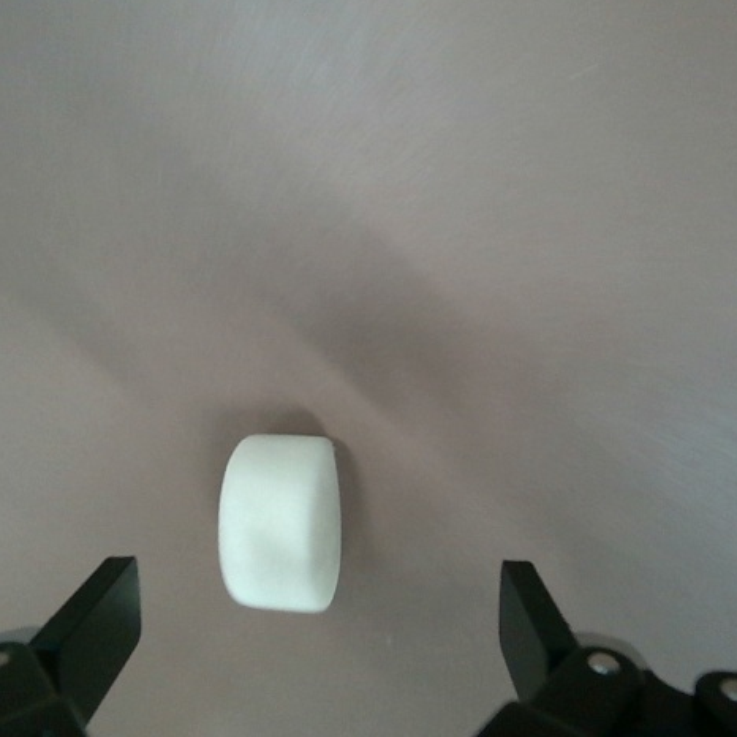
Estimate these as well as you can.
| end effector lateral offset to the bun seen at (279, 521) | 1.5 cm to the left |
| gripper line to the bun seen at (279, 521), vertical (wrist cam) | 1.0 cm up |
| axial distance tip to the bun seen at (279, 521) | 3.1 cm |
